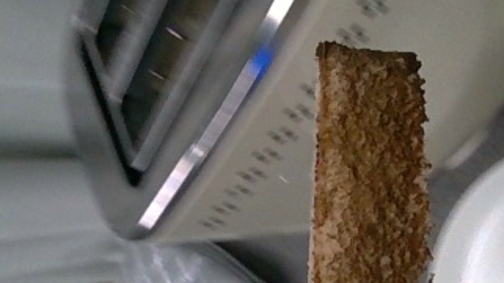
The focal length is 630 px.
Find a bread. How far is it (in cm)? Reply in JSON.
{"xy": [368, 257], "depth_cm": 8.2}
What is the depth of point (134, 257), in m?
0.627
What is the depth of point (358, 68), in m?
0.086
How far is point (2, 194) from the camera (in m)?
0.510
